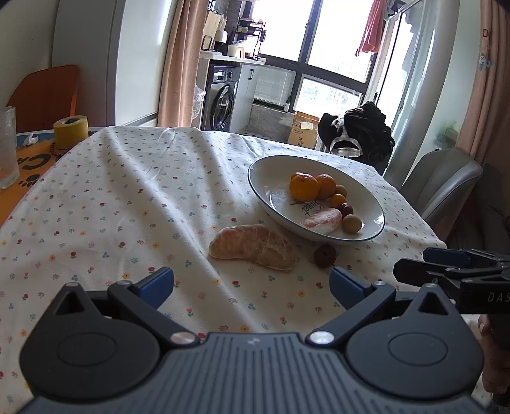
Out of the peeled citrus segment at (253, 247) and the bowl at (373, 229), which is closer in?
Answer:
the peeled citrus segment
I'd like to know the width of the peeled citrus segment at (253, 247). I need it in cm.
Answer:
4.1 cm
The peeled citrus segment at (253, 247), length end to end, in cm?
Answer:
8.6 cm
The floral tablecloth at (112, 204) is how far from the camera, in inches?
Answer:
10.4 in
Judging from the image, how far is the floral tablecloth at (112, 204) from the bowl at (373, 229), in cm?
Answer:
34.3 cm
